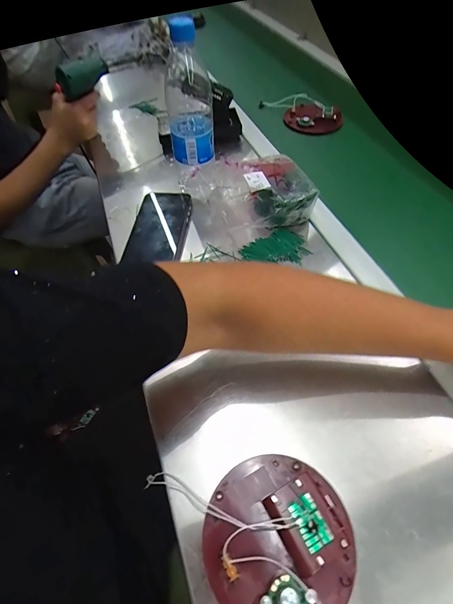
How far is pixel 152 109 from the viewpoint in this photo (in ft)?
2.36

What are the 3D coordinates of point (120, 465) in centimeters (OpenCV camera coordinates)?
(-9.5, 14.6, 28.1)

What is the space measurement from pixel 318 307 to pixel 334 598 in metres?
0.23

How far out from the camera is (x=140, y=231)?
469 mm

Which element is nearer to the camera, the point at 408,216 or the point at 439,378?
the point at 439,378

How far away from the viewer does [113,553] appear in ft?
0.92

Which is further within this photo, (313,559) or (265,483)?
(265,483)

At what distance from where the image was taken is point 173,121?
45.1cm

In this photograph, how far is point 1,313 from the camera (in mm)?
160

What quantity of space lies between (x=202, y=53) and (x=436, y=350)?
72.5 centimetres

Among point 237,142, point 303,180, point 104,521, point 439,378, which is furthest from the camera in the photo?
point 237,142

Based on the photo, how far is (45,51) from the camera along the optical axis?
1114 millimetres

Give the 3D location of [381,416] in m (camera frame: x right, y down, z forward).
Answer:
(0.199, 0.148, 0.404)

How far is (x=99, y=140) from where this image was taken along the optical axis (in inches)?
24.59

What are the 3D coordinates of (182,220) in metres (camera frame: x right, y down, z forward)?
(-0.068, -0.125, 0.480)

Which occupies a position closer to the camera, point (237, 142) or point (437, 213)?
point (237, 142)

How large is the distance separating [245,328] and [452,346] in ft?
0.62

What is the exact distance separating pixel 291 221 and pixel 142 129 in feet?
1.43

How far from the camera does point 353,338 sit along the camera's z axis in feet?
0.99

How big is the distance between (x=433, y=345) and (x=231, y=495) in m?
0.23

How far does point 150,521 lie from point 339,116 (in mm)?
740

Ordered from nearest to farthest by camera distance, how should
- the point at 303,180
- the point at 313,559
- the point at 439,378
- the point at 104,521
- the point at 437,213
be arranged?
the point at 313,559 → the point at 104,521 → the point at 439,378 → the point at 303,180 → the point at 437,213

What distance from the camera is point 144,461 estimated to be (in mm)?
293
